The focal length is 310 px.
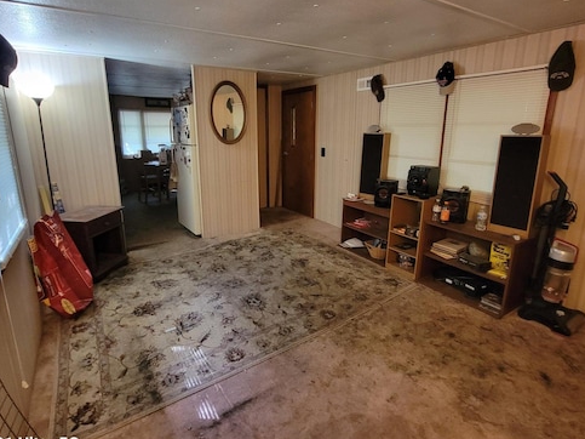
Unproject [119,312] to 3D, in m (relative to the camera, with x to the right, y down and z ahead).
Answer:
(-1.43, 0.75, 2.51)

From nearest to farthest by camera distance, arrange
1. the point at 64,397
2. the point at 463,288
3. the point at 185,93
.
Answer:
1. the point at 64,397
2. the point at 463,288
3. the point at 185,93

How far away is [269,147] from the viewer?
5.58 m

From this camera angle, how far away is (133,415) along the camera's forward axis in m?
1.65

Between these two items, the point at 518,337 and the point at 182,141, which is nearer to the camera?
the point at 518,337

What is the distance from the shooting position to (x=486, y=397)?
1.84 metres

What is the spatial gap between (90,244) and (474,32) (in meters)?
3.83

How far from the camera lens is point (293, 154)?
5.36 meters

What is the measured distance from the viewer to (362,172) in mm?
3828

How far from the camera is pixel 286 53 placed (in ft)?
10.2

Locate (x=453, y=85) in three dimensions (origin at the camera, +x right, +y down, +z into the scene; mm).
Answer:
(1592, -1345, 3020)

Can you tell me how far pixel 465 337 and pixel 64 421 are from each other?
2.53m

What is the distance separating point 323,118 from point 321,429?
157 inches

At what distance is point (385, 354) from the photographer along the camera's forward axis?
2.13 m

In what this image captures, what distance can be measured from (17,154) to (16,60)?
2.38 ft

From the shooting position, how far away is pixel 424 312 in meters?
2.62

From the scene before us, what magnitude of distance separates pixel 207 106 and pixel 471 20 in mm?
2877

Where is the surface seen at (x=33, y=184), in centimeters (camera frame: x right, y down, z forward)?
(-236, -32, 265)

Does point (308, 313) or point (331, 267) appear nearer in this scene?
point (308, 313)

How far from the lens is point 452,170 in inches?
126

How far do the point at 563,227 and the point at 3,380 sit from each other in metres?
3.73

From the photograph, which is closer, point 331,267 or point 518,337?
point 518,337

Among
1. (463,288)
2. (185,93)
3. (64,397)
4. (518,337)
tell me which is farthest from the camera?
(185,93)
